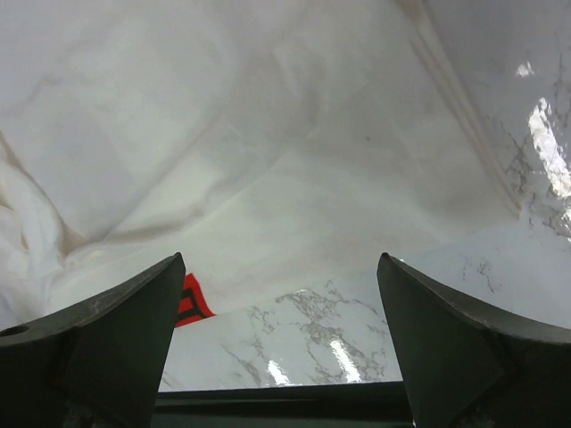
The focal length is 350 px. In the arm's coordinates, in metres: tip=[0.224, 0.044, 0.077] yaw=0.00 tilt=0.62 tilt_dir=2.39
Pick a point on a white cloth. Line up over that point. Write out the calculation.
White cloth: pixel (278, 142)
Spot straight below the gripper: (334, 205)
Error right in the picture: about -0.036 m
Error up in the picture: about 0.033 m
Picture right, in the arm's axes = (cos(yaw), sin(yaw)) = (cos(0.00), sin(0.00)) = (1.000, 0.000)
Picture up, in the arm's axes = (-sin(yaw), cos(yaw)) = (0.000, 1.000)
Move = error right * picture right + error up * picture up = -0.036 * (1.000, 0.000) + 0.033 * (0.000, 1.000) = (-0.036, 0.033) m
New position = tip + move = (0.224, 0.044) + (-0.036, 0.033) = (0.188, 0.077) m
Length of the move = sqrt((-0.036)^2 + 0.033^2) = 0.049 m
Lined up before moving (within 0.02 m)? 0.049 >= 0.02, so no
